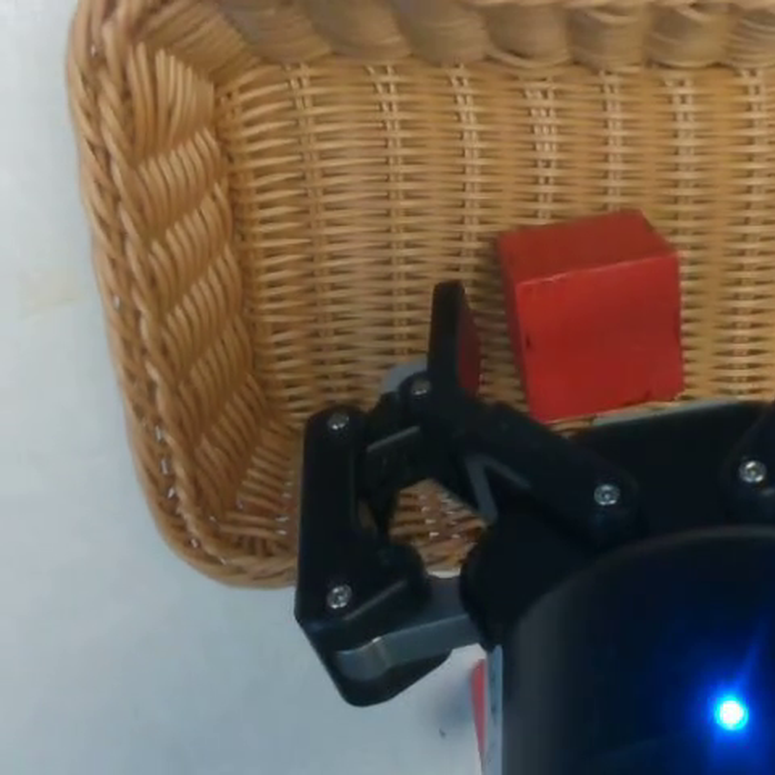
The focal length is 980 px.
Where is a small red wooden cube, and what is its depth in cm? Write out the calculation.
Position in the image: (593, 297)
Edges: (511, 329), (679, 299)
Apparent size = √((679 − 511)² + (329 − 299)²) = 171 px
True size ≈ 5.2 cm
Depth = focal length × true size / apparent size = 980 × 5.2 / 171 = 29.8 cm
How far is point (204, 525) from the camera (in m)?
0.310
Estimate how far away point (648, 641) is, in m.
0.111
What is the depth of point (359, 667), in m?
0.147
